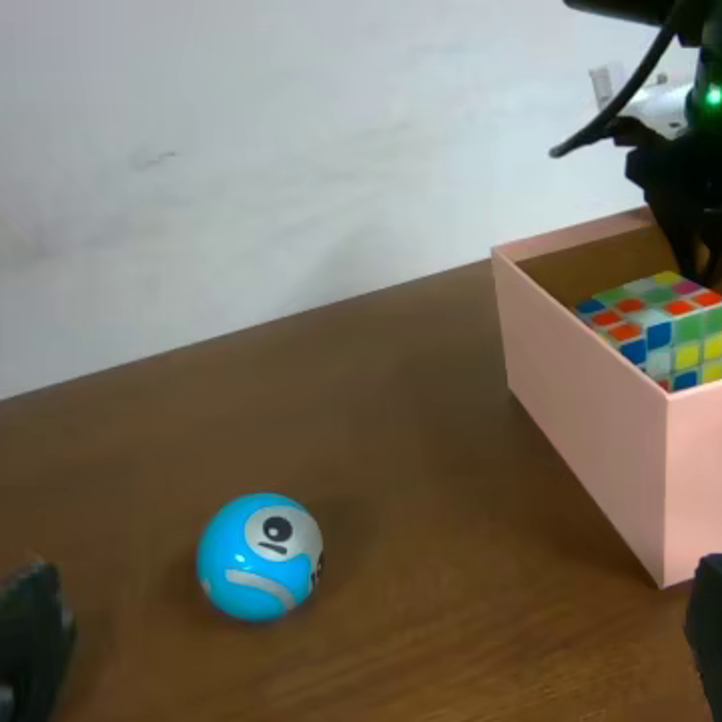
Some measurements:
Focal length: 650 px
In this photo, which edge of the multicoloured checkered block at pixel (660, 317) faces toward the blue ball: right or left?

left

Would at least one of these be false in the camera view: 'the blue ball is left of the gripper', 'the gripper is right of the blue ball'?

no

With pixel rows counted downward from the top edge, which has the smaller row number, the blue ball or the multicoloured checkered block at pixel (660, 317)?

the multicoloured checkered block

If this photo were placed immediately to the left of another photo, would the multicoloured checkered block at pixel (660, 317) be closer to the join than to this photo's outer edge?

yes

